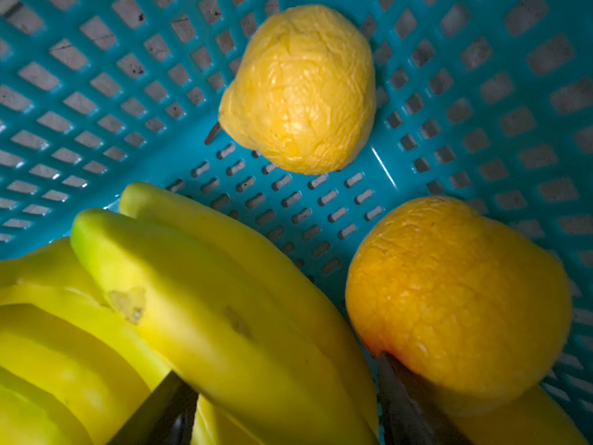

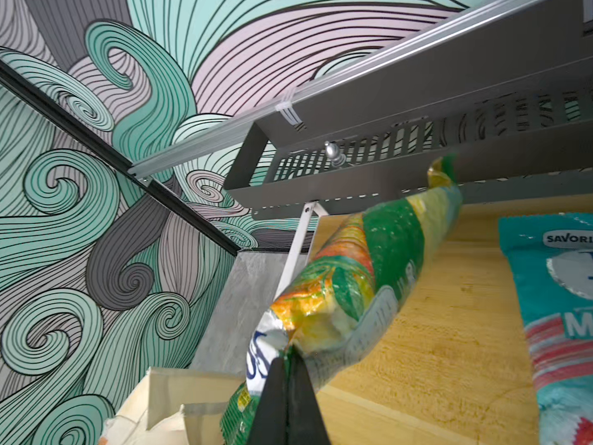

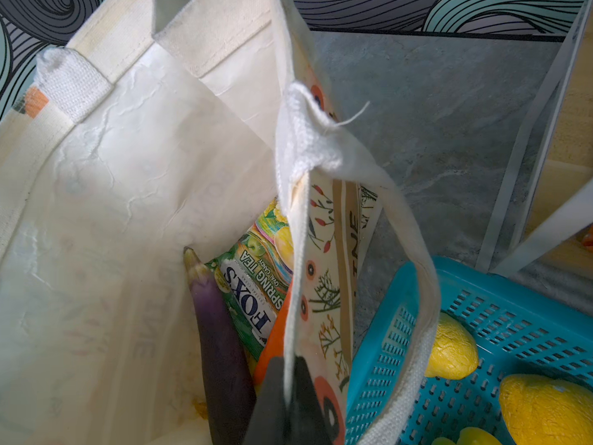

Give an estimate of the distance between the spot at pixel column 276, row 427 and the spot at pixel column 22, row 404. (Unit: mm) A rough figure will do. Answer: 226 mm
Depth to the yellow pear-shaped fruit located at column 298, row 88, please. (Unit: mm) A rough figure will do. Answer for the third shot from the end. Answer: 83 mm
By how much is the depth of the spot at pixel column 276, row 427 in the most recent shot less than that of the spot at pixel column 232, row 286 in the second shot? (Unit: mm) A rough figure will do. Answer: 788 mm
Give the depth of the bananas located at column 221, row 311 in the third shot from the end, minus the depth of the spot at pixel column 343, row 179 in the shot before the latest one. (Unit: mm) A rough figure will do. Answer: -166 mm
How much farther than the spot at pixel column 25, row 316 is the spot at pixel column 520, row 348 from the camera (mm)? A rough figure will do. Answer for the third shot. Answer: 68 mm
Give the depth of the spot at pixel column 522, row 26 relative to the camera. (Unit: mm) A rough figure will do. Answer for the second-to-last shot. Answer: 219 mm
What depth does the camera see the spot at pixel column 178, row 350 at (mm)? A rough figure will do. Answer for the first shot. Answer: 73 mm
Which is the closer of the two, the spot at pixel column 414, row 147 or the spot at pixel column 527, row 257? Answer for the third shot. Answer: the spot at pixel column 527, row 257
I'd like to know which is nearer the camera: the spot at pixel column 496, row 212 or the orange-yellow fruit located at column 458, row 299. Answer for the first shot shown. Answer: the orange-yellow fruit located at column 458, row 299
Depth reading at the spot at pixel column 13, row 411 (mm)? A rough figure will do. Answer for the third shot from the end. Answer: 95 mm
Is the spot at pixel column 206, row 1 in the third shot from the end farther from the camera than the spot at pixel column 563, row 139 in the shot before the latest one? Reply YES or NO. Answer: NO
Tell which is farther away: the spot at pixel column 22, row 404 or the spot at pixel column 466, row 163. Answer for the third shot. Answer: the spot at pixel column 466, row 163
